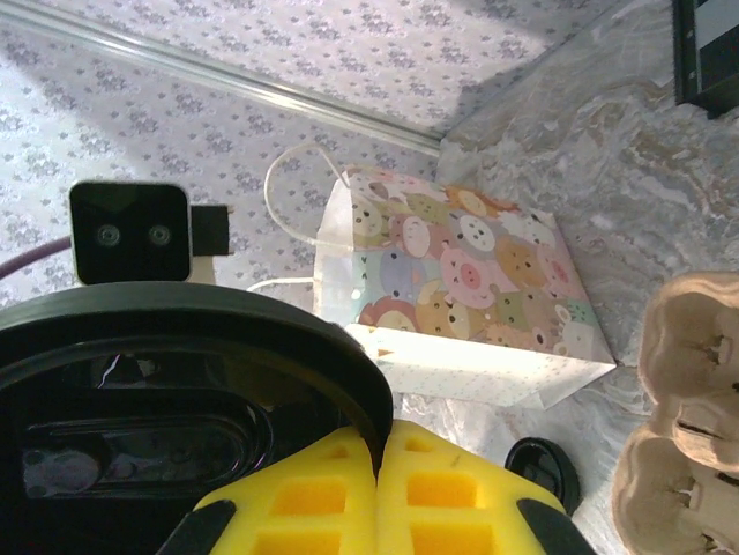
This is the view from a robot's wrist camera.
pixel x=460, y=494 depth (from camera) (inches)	2.8
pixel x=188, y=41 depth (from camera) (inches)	30.2
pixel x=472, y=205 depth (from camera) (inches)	19.4
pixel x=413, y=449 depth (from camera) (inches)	3.2
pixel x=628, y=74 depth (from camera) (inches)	19.1
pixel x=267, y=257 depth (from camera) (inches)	33.3
